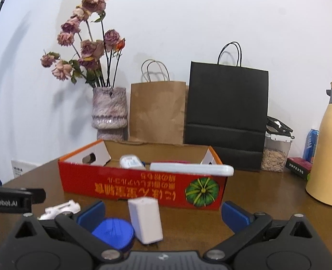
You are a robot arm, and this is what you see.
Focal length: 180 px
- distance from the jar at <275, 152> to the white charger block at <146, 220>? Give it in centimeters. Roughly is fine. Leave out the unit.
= 50
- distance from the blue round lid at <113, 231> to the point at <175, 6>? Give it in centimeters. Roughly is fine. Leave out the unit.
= 77
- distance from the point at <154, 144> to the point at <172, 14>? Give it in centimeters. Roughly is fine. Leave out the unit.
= 53
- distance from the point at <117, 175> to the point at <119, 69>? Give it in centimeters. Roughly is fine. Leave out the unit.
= 52
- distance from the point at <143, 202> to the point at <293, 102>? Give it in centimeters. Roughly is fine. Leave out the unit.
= 68
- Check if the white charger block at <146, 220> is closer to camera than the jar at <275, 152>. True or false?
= True.
